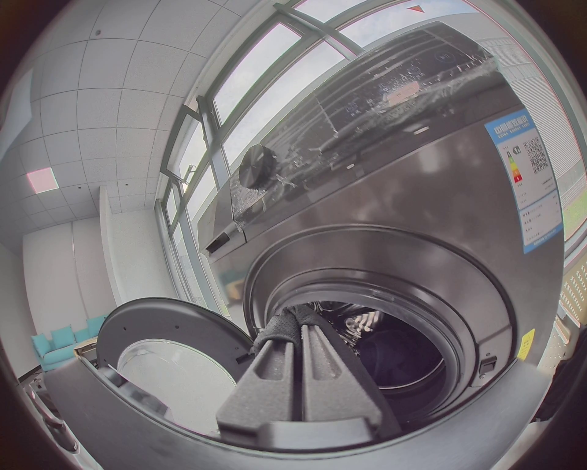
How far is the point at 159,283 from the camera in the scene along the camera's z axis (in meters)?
2.517

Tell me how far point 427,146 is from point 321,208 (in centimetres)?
10.9

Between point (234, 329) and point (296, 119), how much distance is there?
0.374 meters

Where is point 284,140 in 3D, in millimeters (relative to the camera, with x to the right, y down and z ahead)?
(-11, -109, 166)

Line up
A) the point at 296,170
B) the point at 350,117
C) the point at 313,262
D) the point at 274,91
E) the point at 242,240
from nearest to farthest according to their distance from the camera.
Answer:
1. the point at 350,117
2. the point at 296,170
3. the point at 313,262
4. the point at 242,240
5. the point at 274,91

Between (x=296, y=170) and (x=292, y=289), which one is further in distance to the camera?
(x=292, y=289)

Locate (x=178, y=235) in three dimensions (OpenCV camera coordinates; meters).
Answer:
(-2.308, 0.008, 2.751)

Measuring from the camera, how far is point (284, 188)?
0.173 metres

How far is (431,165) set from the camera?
9.1 cm

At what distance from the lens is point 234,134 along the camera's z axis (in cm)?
134.6

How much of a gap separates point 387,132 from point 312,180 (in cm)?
8.1

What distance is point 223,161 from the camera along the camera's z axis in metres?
1.461

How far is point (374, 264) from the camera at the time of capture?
14.5 centimetres

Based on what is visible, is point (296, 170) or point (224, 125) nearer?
point (296, 170)

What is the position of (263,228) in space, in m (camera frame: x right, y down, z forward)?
(-0.040, -0.009, 0.212)

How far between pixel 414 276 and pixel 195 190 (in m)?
2.509

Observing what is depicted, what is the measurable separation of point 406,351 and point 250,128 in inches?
67.12

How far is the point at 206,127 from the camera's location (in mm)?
1413

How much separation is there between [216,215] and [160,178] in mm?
3482

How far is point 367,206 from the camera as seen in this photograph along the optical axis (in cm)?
13.0

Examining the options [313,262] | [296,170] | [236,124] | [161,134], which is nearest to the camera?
[296,170]

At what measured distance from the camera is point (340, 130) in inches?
4.78

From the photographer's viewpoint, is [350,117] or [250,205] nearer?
[350,117]
